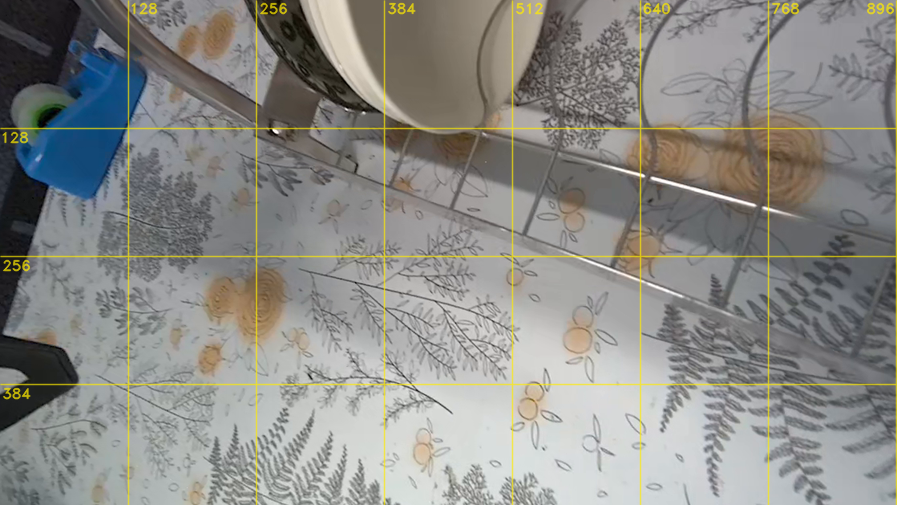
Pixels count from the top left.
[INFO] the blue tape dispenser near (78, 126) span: 11 cm
